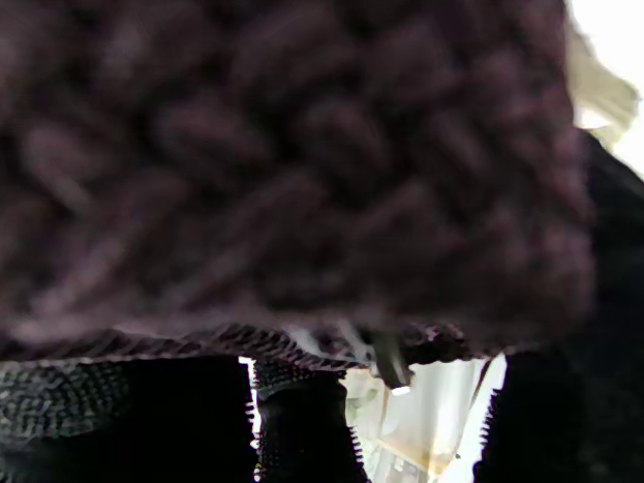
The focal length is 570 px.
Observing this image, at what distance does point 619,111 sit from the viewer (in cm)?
43.0

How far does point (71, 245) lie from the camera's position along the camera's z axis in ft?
0.180

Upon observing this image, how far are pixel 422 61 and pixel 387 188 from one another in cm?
1.3

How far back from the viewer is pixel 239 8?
5.5 centimetres

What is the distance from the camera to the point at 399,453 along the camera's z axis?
126.4cm

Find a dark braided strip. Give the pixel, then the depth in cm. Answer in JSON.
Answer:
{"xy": [210, 134], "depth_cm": 5.6}

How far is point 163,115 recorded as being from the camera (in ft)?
0.182

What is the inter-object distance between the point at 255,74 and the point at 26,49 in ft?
0.069

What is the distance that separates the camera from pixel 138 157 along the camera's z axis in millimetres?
55

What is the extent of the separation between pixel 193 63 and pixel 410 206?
0.026 m

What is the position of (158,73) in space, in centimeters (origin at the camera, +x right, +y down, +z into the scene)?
(-1.5, -1.6, 5.5)

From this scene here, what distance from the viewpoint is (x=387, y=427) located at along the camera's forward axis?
3.908 ft

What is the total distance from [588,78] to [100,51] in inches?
16.72

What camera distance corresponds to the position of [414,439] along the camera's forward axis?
1.300 meters

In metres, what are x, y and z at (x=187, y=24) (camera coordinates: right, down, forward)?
(-0.013, -0.020, 0.055)
